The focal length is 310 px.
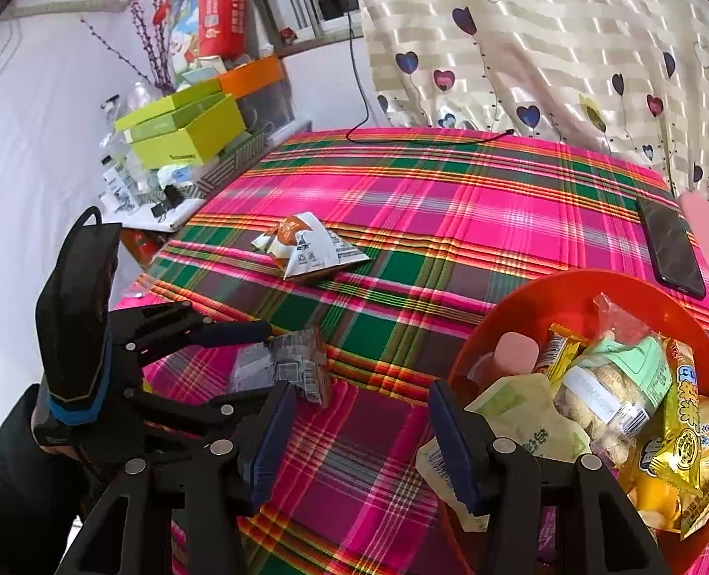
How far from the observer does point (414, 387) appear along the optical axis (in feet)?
0.651

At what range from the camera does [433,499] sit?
0.145 meters

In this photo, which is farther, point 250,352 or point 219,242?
point 219,242

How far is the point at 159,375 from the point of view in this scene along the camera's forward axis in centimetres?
25.7

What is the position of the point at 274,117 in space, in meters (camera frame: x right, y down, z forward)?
(-0.217, -0.461, 0.723)

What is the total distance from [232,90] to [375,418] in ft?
2.359

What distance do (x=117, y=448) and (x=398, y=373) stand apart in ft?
0.597

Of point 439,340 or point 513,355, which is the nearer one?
point 513,355

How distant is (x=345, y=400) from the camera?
203mm

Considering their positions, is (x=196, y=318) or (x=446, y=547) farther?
(x=196, y=318)

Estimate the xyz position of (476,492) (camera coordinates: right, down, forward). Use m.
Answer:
(0.030, 0.050, 0.059)

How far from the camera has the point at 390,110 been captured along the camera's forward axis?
59.9 centimetres

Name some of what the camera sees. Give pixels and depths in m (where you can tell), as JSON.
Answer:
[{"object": "dark phone", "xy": [672, 246]}, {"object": "black cable", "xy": [426, 143]}, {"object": "red bowl", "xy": [587, 291], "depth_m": 0.171}]

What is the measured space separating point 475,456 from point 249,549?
0.583 ft

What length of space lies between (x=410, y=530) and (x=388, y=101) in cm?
71.5

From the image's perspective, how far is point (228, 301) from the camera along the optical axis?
303 millimetres

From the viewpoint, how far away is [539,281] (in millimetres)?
167

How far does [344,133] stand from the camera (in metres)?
0.568
